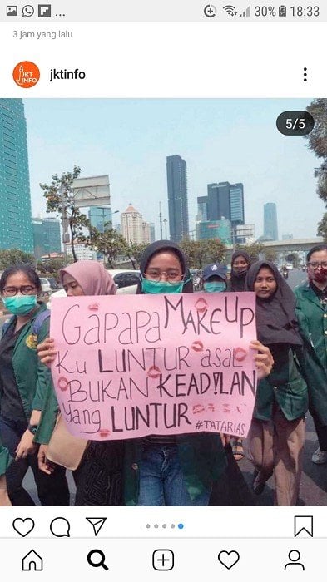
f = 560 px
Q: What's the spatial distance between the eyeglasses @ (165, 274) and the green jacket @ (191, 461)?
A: ~0.65 m
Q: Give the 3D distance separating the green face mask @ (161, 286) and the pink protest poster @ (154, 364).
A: ~0.28 m
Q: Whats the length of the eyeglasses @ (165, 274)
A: ~0.14 m
